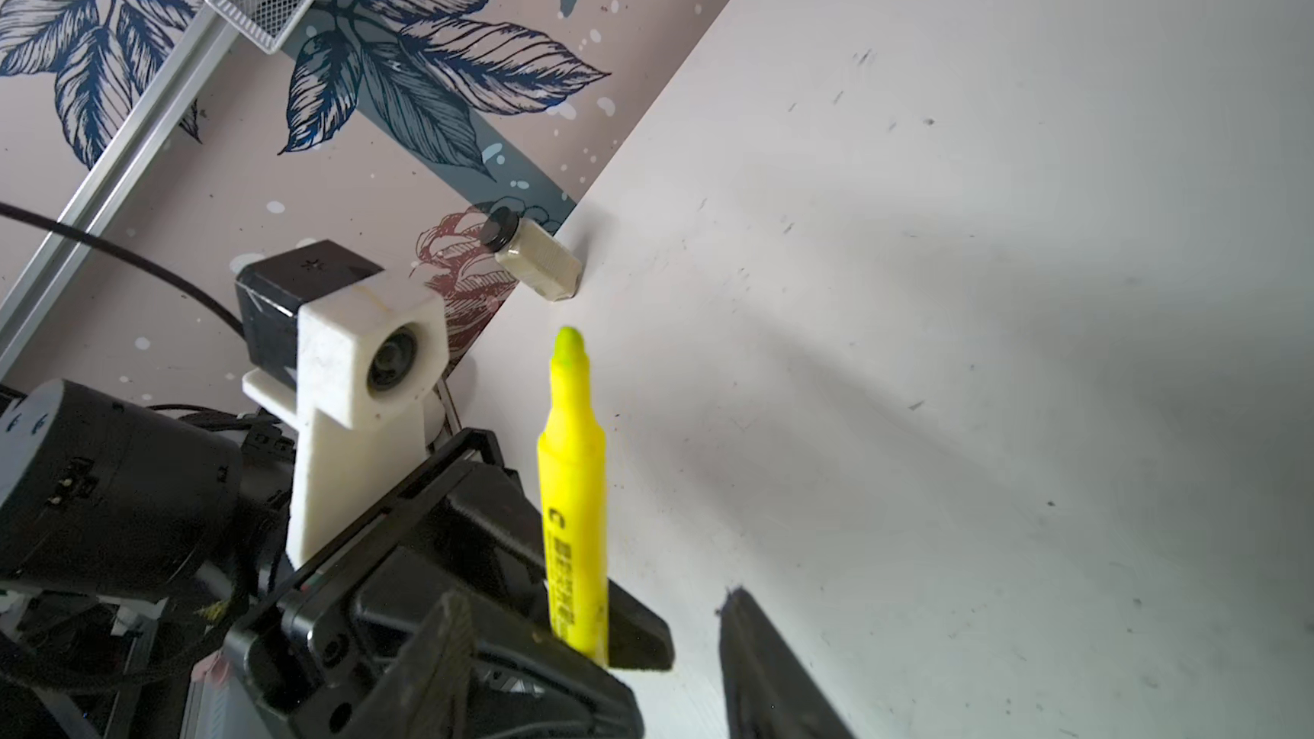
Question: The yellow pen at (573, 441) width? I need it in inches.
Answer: 0.5 in wide.

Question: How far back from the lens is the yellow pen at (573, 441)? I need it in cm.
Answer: Estimated at 10.5 cm.

